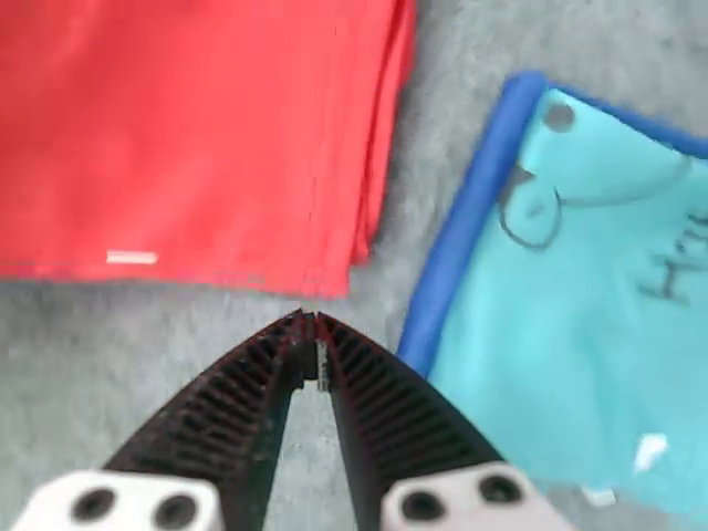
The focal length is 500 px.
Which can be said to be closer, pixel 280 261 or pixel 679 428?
pixel 280 261

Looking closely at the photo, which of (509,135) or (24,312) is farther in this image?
(24,312)

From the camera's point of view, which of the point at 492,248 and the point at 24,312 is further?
the point at 24,312

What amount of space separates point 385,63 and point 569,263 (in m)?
0.098

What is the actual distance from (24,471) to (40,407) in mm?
38

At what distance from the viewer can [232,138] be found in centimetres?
17.7

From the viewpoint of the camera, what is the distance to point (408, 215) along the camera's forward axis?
0.679 feet

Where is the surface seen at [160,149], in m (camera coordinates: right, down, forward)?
(-0.065, -0.038, 0.175)

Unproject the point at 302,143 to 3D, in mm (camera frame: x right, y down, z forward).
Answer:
(-16, -41, 177)

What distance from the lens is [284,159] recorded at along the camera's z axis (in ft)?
0.587

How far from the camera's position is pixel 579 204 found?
7.20 inches

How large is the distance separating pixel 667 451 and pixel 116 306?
0.240 metres

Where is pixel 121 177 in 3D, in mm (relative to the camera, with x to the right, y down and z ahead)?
(-77, -28, 172)

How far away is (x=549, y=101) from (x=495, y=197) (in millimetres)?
38

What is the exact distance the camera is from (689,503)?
0.218m

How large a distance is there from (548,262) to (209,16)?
0.146 meters

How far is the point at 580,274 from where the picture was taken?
0.187 metres

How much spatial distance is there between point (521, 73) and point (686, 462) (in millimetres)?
176

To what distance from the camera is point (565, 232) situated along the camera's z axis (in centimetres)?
18.3

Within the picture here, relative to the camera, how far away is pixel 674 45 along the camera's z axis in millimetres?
191

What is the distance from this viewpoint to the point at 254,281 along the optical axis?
184mm
